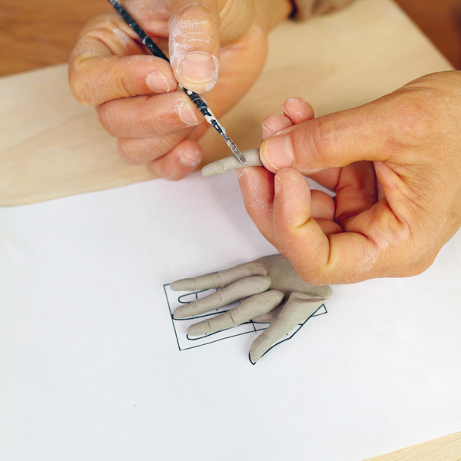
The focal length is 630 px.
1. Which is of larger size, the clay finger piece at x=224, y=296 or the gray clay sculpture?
the gray clay sculpture
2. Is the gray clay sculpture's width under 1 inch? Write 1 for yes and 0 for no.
0
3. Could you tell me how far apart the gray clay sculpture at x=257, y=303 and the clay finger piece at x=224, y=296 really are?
0.8 inches
